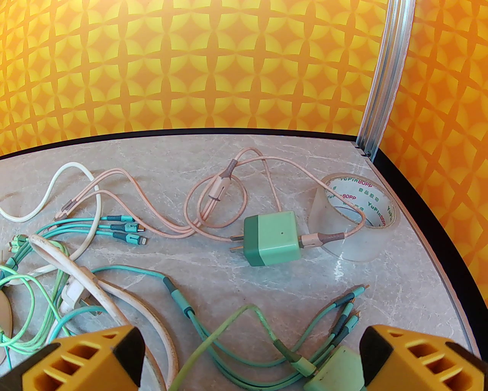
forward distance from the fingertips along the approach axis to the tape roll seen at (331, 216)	14 cm
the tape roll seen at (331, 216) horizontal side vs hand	Right
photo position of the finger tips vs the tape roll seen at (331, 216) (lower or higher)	Lower
